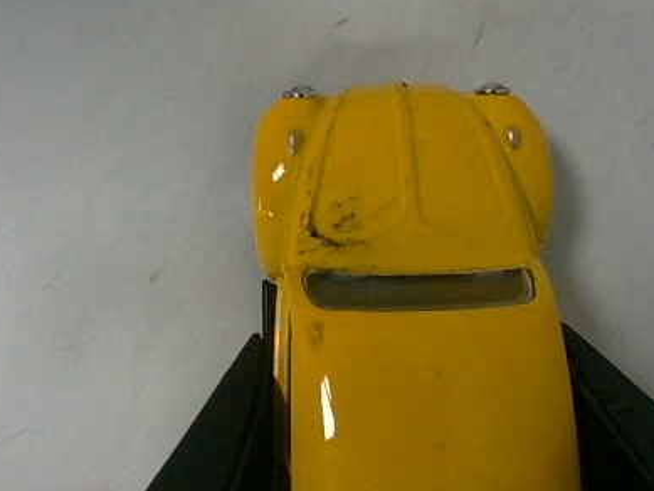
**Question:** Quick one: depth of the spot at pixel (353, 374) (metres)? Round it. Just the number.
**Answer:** 0.08

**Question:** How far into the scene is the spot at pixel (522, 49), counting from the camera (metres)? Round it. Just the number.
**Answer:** 0.13

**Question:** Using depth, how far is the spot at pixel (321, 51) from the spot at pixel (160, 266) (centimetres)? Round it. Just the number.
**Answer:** 5

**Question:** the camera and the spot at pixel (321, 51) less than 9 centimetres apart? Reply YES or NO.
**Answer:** NO.

